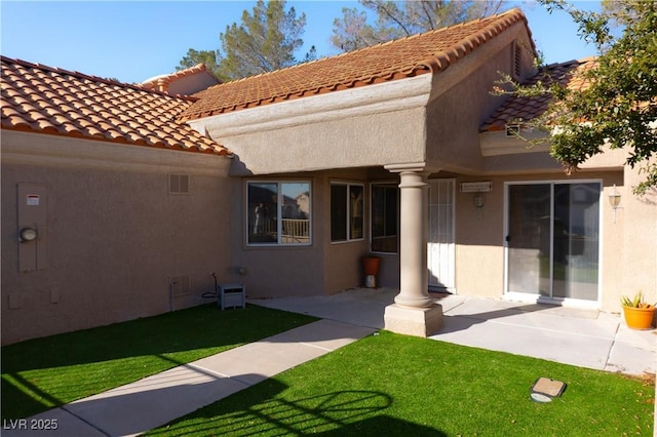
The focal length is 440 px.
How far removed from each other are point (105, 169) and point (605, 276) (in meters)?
10.5

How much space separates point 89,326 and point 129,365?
98.7 inches

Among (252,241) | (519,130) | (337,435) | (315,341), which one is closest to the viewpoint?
(337,435)

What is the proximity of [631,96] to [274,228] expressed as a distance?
27.3 feet

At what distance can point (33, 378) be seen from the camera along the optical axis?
5941 millimetres

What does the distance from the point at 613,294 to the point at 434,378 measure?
5.65 m

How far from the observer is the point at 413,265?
806 centimetres

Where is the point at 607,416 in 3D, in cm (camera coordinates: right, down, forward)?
(312, 222, 488)

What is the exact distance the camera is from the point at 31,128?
24.3ft

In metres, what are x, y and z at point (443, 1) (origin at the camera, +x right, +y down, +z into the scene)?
(5.85, -10.99, 22.09)

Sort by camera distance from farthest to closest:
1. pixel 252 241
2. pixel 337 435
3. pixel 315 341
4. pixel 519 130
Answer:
pixel 252 241 > pixel 519 130 > pixel 315 341 > pixel 337 435

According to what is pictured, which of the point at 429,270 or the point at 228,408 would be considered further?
the point at 429,270

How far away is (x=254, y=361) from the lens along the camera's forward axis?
21.7 feet

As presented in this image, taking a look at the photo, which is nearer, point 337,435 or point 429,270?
point 337,435

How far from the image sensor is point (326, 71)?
1094 cm

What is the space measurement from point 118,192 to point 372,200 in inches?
267

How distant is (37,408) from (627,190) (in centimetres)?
1027

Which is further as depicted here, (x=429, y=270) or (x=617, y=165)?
(x=429, y=270)

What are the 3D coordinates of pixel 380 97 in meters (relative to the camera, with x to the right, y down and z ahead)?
(0.94, -2.19, 7.94)

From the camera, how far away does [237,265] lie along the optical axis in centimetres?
1102

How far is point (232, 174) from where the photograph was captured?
1080 centimetres

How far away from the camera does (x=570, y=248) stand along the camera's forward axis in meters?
9.80

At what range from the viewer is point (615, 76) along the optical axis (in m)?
4.35
